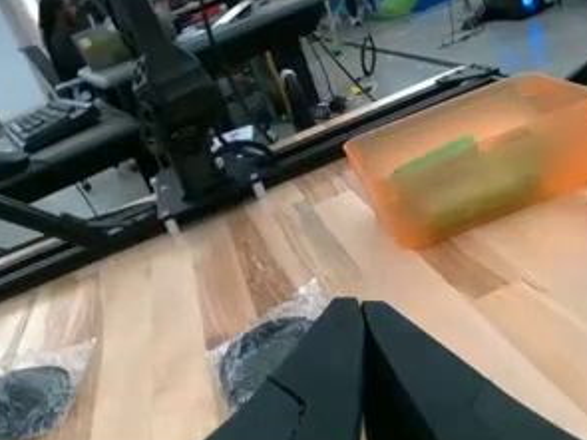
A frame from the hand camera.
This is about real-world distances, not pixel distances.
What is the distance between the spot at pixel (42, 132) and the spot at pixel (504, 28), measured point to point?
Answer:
135.2 in.
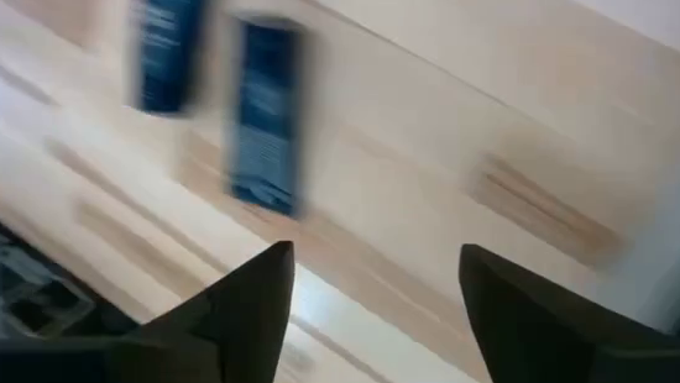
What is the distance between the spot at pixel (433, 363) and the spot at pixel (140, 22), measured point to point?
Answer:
9.4 in.
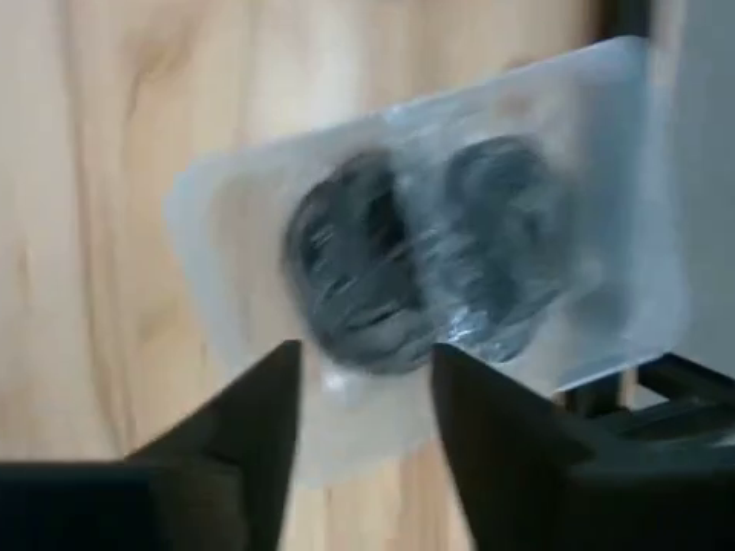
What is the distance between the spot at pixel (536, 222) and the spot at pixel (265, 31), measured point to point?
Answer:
5.6 in.
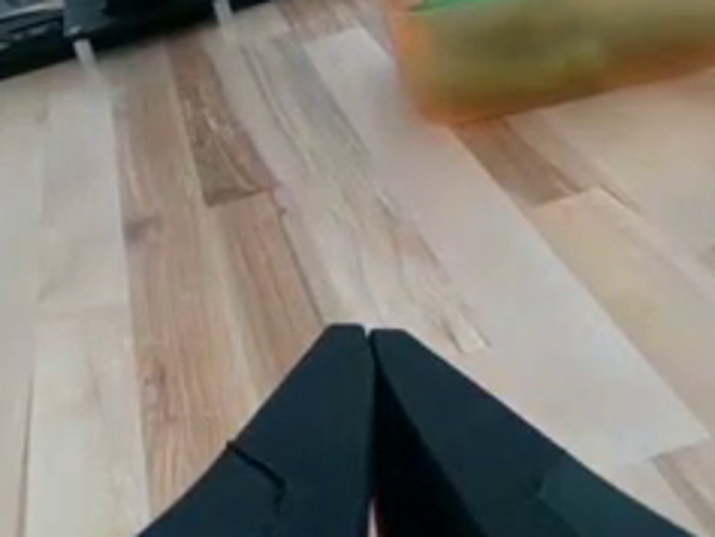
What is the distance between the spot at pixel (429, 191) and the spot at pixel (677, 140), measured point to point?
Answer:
4.5 in.
